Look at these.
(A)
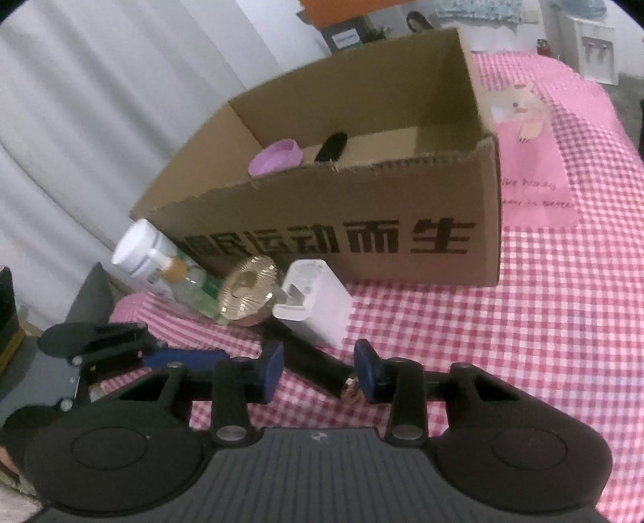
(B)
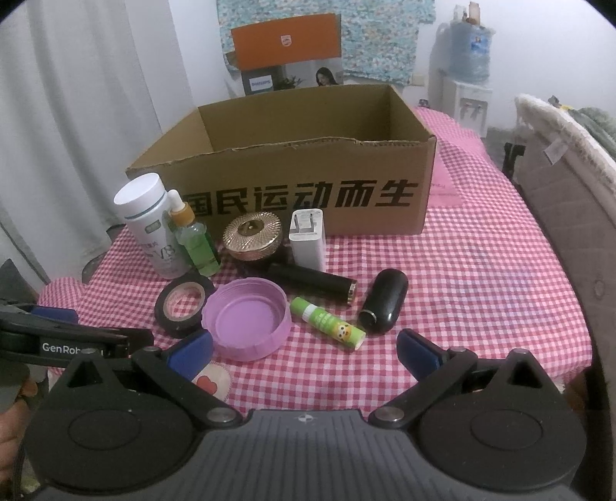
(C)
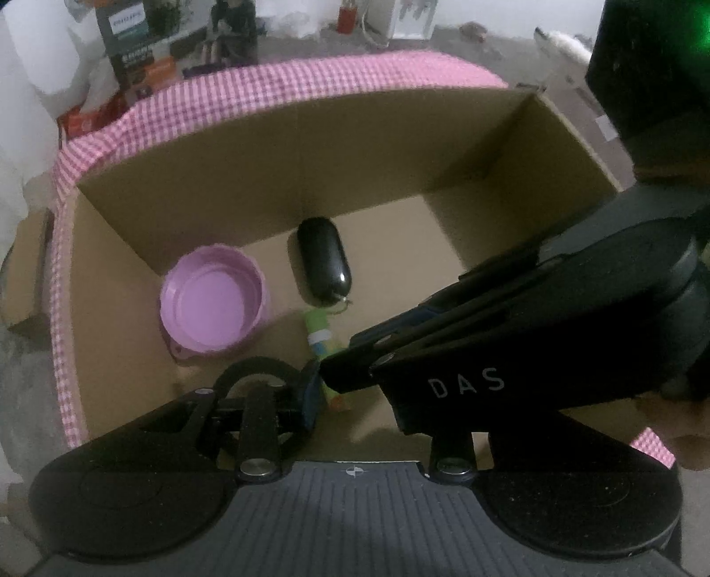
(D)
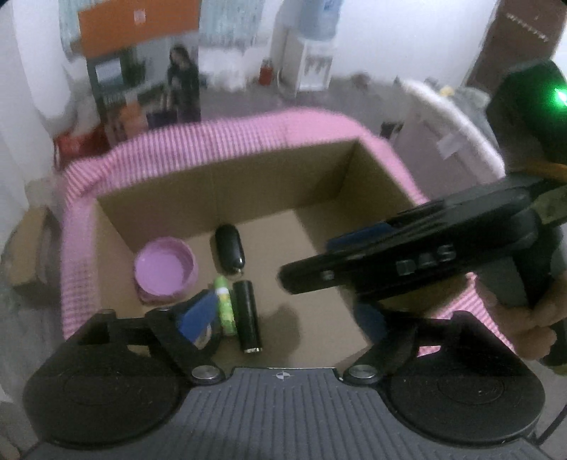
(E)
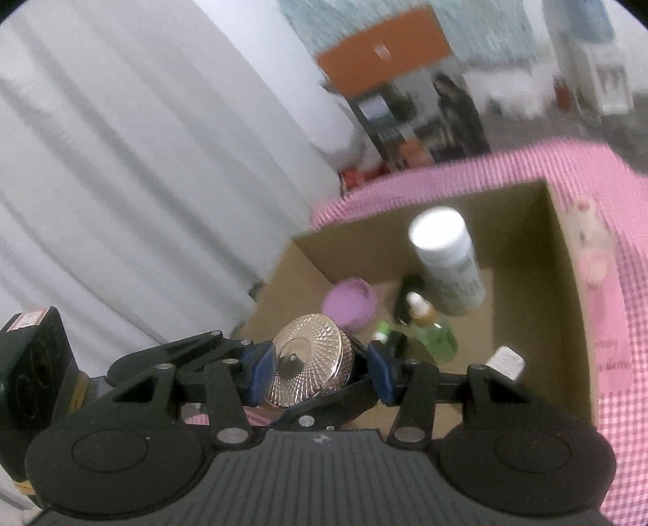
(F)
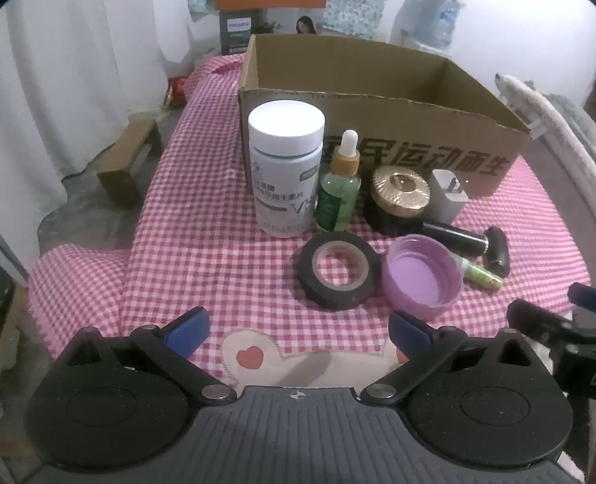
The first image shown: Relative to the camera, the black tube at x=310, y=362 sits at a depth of 177mm.
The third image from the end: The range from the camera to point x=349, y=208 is 351mm.
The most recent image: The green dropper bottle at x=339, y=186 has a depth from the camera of 204mm.
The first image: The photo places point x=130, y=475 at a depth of 37mm.
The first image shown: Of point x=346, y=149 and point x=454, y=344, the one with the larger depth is point x=346, y=149.
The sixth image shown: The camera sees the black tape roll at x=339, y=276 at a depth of 219mm.
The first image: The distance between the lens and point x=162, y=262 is 205mm.
